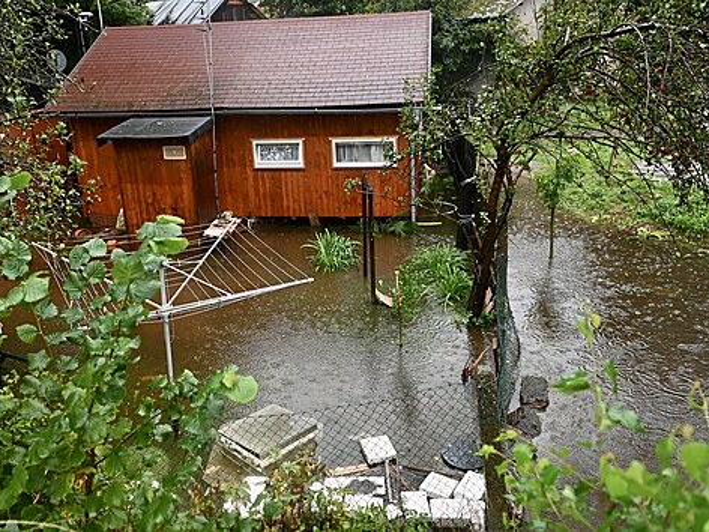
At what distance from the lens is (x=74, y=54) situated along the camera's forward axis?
17258mm

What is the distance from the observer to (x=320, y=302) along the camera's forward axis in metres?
9.54

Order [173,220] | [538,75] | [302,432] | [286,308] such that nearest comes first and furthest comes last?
1. [173,220]
2. [302,432]
3. [538,75]
4. [286,308]

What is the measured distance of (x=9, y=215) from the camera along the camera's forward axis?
210 inches

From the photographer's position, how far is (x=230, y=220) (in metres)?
12.0

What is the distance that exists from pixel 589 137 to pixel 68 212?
4.48 m

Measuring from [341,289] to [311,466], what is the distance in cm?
488

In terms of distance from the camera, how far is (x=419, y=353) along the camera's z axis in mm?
7986

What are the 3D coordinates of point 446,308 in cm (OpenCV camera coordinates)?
(115, 53, 911)

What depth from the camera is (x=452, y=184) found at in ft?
47.8

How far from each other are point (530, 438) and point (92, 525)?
4.83 m

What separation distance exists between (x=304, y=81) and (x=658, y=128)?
755cm

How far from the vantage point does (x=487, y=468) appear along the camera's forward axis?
5.39m

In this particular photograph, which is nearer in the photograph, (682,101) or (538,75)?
(682,101)

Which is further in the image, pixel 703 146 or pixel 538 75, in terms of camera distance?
pixel 538 75

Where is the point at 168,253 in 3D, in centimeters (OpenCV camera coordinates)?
(-50, -3, 193)

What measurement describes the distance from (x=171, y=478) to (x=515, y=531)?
7.72 feet

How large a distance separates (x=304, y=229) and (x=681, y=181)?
296 inches

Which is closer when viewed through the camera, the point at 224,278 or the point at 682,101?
the point at 682,101

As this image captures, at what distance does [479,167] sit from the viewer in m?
12.1

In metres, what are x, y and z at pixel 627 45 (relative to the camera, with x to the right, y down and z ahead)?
(2.25, -1.82, 6.07)

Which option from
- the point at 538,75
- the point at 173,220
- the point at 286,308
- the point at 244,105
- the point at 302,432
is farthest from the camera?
the point at 244,105

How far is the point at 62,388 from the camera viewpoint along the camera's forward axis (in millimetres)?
2090
